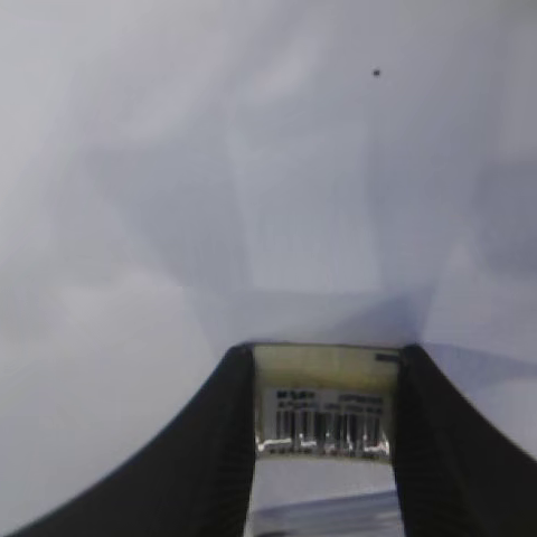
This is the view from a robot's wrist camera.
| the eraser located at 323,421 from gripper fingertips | 0.5 inches |
